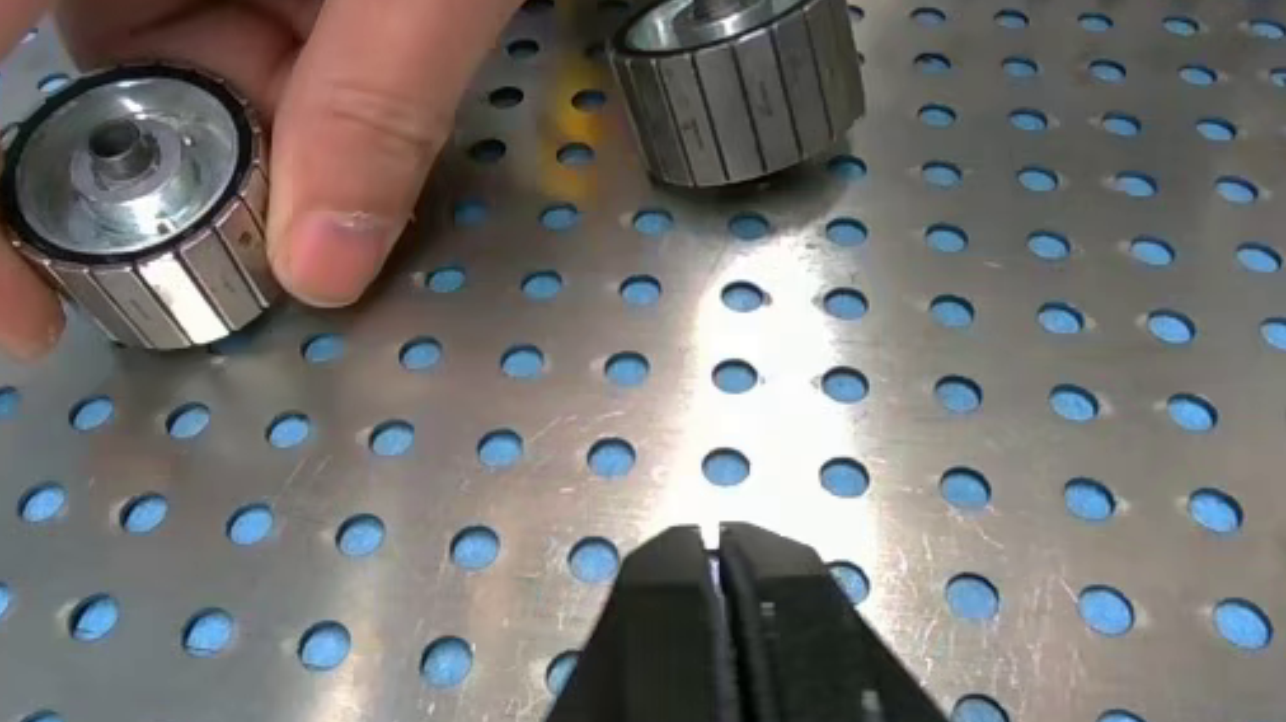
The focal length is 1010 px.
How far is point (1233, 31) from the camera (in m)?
0.208
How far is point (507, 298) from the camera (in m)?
0.175
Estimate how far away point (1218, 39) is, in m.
0.208
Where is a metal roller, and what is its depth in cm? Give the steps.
Location: (738, 69)
Opposite edges: (625, 102), (852, 45)
Apparent span = √((852 − 625)² + (102 − 45)²) = 234 px
Actual span ≈ 4.0 cm
Distance = focal length × actual span ÷ apparent span = 1010 × 4.0 ÷ 234 = 17.3 cm
